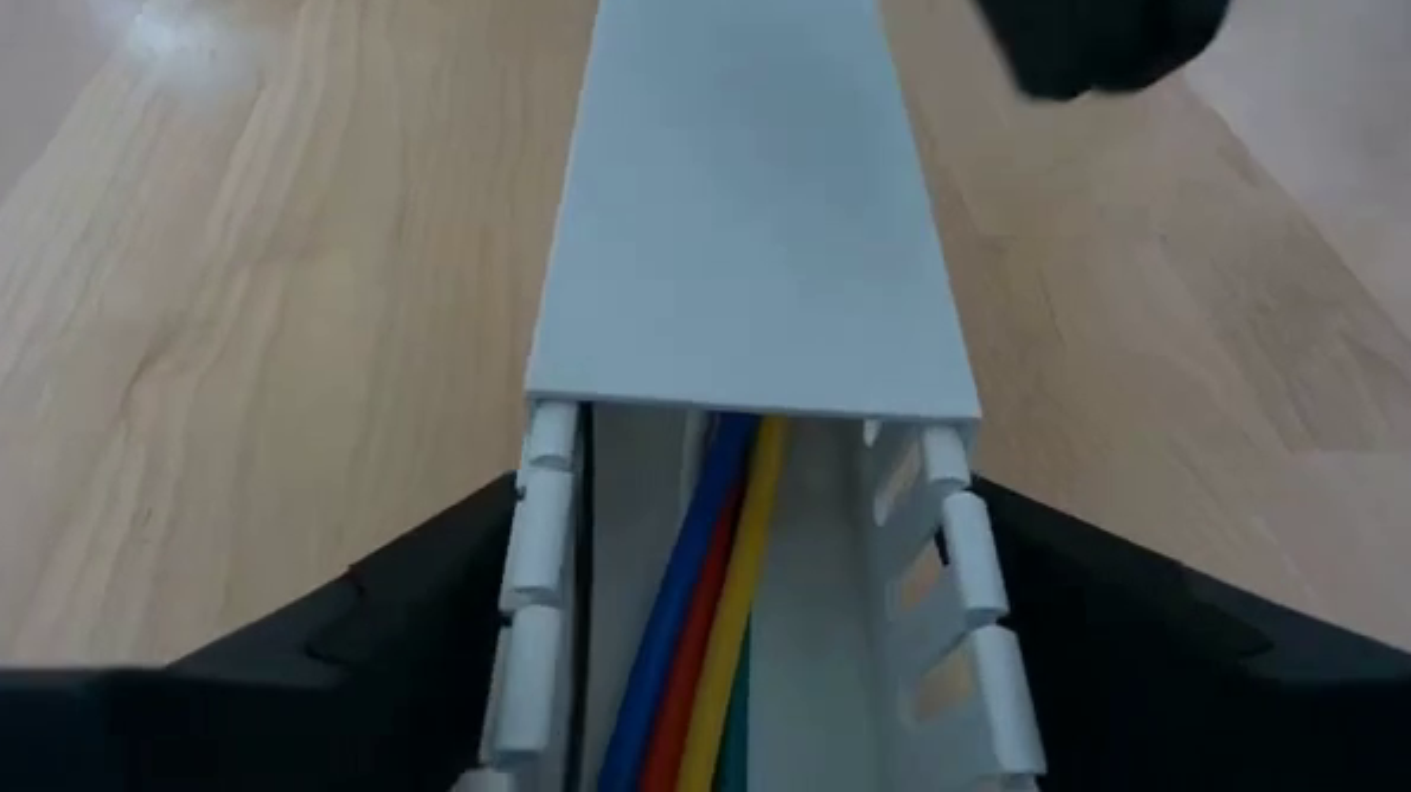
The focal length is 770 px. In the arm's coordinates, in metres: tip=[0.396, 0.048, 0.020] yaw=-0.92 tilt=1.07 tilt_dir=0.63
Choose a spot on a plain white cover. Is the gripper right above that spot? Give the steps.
Plain white cover: at (750, 295)
Where the gripper would land: (750, 507)
Error right in the image ≈ -0.002 m
Error up in the image ≈ 0.014 m
Image right, in the arm's axes = (cos(yaw), sin(yaw)) = (cos(-0.92), sin(-0.92)) = (0.606, -0.796)
Image up, in the arm's axes = (-sin(yaw), cos(yaw)) = (0.796, 0.606)
Move = error right * image right + error up * image up = -0.002 * (0.606, -0.796) + 0.014 * (0.796, 0.606) = (0.010, 0.010) m
Goal = tip + move = (0.396, 0.048) + (0.010, 0.010) = (0.406, 0.058) m
Length of the move = sqrt(0.010^2 + 0.010^2) = 0.014 m
Lined up (within 0.02 m)? 0.014 < 0.02, so yes
